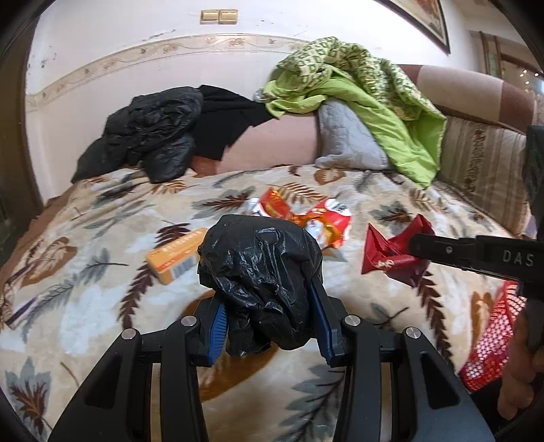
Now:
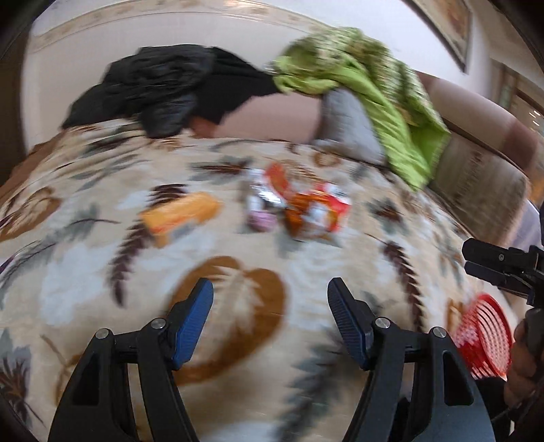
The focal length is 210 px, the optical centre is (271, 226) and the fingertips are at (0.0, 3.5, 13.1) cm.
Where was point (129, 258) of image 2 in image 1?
[139, 295]
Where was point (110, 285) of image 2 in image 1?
[122, 319]
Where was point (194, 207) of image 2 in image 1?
[193, 243]
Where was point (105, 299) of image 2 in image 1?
[117, 332]
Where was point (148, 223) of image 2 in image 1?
[152, 262]
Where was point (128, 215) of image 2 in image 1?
[136, 257]
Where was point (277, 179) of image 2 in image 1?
[274, 205]
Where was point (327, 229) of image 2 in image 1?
[328, 245]
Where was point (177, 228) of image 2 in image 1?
[180, 265]
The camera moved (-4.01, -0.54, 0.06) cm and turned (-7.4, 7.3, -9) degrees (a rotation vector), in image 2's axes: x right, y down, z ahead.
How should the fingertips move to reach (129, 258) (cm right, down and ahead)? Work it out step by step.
Same point in image 1: (139, 295)
Lens distortion: too large to triangulate
Estimated depth ~ 19.6 cm
Right of the camera ~ -16.0 cm
Down from the camera ~ 3.6 cm
Offset = (right, down, depth) - fingertips = (-16.0, 3.6, 19.6) - (0.0, 3.5, 13.1) = (-16.0, 0.1, 6.5) cm
If I closed now, would that point be between the fingertips? no
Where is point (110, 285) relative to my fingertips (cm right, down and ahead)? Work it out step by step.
Same point in image 1: (122, 319)
Lens distortion: too large to triangulate
Estimated depth ~ 16.2 cm
Right of the camera ~ -16.5 cm
Down from the camera ~ 6.0 cm
Offset = (right, down, depth) - fingertips = (-16.5, 6.0, 16.2) - (0.0, 3.5, 13.1) = (-16.5, 2.5, 3.1) cm
If I closed now, would that point be between the fingertips? no
